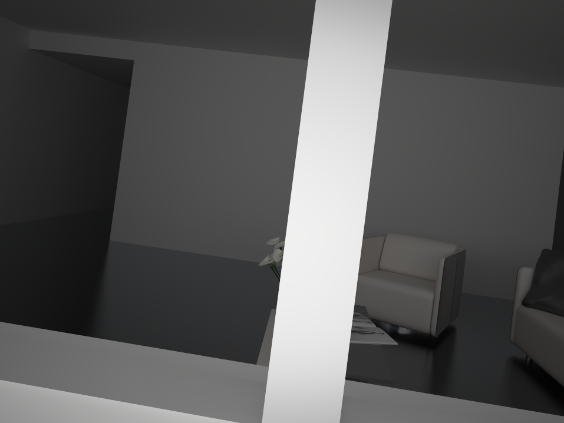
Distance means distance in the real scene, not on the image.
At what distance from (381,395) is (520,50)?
4563 mm

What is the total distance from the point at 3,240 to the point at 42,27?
2603 mm

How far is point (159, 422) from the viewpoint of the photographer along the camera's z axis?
0.58 m

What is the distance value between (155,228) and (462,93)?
4.02 meters

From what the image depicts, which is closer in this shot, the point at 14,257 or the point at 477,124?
the point at 14,257

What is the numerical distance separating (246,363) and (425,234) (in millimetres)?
5527

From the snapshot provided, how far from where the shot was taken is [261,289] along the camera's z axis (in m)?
5.06

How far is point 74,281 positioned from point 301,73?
3.42 m

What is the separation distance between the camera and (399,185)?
6122 millimetres

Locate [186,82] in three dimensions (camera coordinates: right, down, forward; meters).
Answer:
(-1.18, -1.58, 6.27)

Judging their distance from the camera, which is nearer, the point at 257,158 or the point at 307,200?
the point at 307,200

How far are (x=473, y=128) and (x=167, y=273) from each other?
12.5 feet

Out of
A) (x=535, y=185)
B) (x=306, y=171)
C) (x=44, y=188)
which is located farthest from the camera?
(x=44, y=188)

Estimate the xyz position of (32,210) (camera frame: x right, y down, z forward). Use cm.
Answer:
(-345, -2, 720)

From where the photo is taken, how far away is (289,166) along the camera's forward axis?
623cm

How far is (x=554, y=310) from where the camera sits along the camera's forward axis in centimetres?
385

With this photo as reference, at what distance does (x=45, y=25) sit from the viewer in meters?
6.00

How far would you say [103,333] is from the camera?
339 cm

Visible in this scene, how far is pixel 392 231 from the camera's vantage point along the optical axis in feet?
20.3

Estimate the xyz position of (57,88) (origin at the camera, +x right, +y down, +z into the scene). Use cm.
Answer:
(-320, -175, 725)

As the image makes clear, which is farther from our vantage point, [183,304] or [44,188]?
[44,188]

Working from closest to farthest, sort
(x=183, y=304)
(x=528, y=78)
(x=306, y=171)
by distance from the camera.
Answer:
1. (x=306, y=171)
2. (x=183, y=304)
3. (x=528, y=78)

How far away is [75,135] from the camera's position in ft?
26.3
